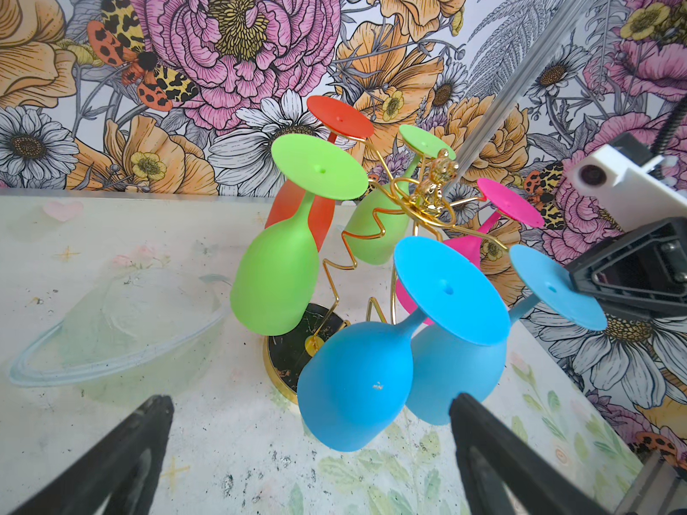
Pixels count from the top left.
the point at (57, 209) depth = 42 cm
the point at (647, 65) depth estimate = 64 cm
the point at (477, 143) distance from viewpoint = 90 cm
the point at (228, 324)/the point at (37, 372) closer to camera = The point at (37, 372)
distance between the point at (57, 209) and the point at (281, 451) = 49 cm
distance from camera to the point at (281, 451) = 36 cm
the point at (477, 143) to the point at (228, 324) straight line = 84 cm
